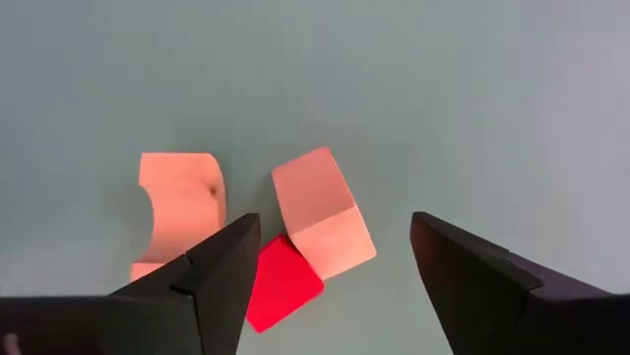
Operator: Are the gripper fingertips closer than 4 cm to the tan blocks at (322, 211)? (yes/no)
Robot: yes
